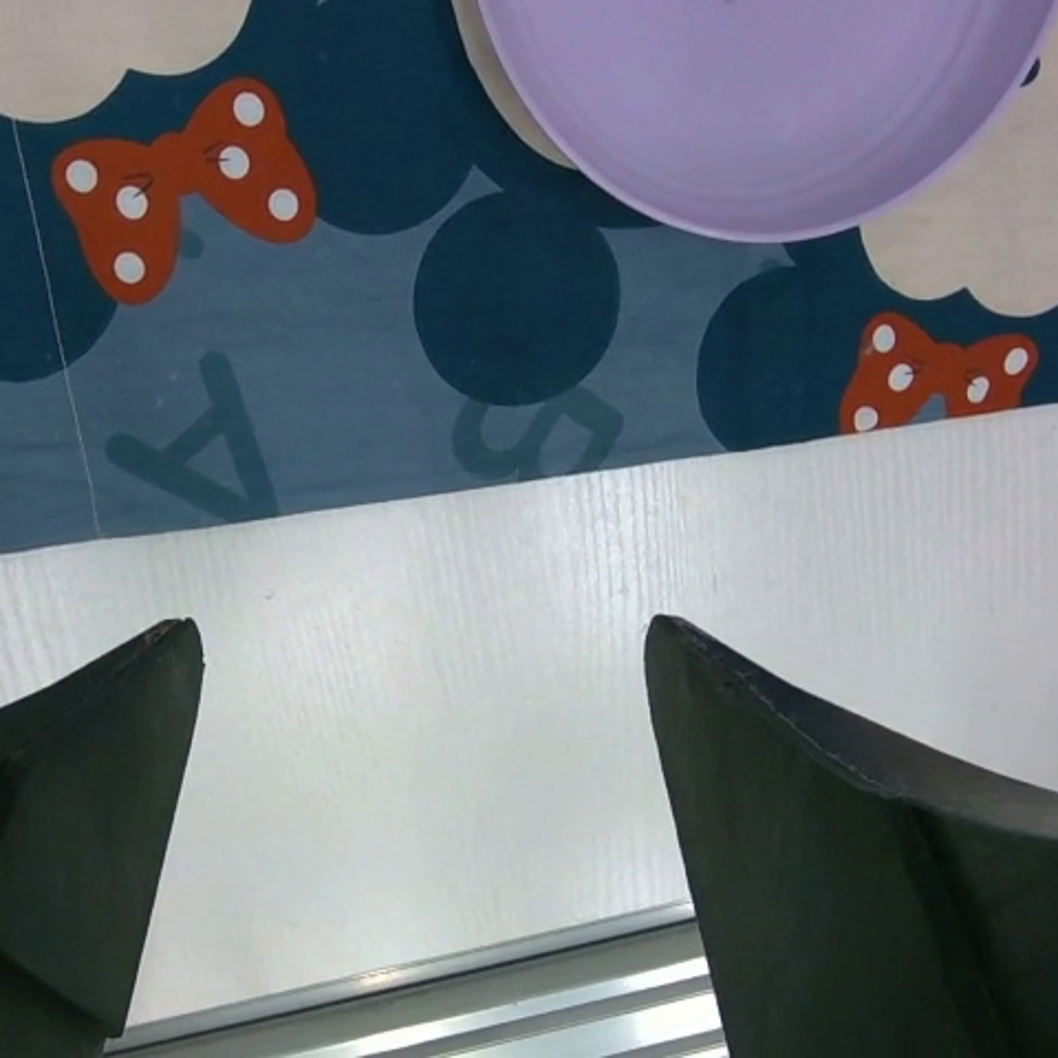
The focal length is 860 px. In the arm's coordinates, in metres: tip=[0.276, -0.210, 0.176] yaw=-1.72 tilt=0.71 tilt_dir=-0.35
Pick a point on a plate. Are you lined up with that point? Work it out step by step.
Plate: pixel (757, 113)
Where the gripper would land if lowered straight down: (349, 507)
Error right in the image ≈ 0.139 m
Error up in the image ≈ 0.133 m
Image right, in the arm's axes = (cos(yaw), sin(yaw)) = (cos(-1.72), sin(-1.72)) = (-0.149, -0.989)
Image up, in the arm's axes = (-sin(yaw), cos(yaw)) = (0.989, -0.149)
Move = error right × image right + error up × image up = 0.139 × (-0.149, -0.989) + 0.133 × (0.989, -0.149) = (0.111, -0.157) m
Goal = tip + move = (0.276, -0.210) + (0.111, -0.157) = (0.387, -0.367) m
Length of the move = √(0.111² + (-0.157)²) = 0.192 m
Lined up (within 0.02 m)? 0.192 ≥ 0.02, so no
